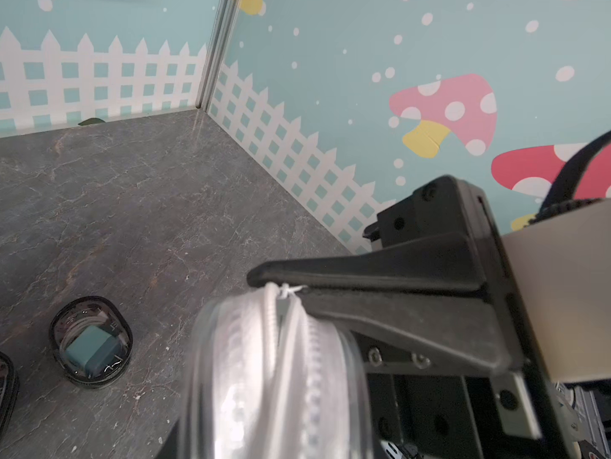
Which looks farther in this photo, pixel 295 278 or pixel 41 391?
pixel 41 391

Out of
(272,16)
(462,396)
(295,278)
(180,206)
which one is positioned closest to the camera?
(295,278)

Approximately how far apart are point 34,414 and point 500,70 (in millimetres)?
799

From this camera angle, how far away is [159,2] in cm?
56.0

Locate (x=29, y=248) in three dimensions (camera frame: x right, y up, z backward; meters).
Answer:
(-0.404, -0.026, -0.367)

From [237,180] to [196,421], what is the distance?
662 millimetres

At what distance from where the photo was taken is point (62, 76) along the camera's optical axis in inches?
19.41

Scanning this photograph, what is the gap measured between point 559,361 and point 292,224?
1.984ft

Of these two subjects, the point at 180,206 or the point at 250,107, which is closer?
the point at 180,206

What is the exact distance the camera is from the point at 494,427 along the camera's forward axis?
11.2 cm

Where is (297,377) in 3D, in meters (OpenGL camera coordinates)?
(-0.003, -0.035, -0.073)

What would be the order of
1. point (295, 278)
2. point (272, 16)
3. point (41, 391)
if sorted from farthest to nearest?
point (272, 16) → point (41, 391) → point (295, 278)

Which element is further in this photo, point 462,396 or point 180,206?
point 180,206

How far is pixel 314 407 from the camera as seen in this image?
70mm

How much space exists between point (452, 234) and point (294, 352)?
0.07 meters

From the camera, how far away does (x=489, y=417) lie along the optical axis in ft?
0.37

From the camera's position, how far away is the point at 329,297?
0.09 metres

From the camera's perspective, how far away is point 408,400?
13.2 cm

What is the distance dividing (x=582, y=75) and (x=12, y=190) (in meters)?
0.90

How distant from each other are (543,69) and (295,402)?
0.63m

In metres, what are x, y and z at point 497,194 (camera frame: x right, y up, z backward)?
(0.356, 0.064, -0.587)

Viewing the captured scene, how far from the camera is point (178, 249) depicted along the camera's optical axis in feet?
1.62

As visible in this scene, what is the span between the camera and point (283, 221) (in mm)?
688
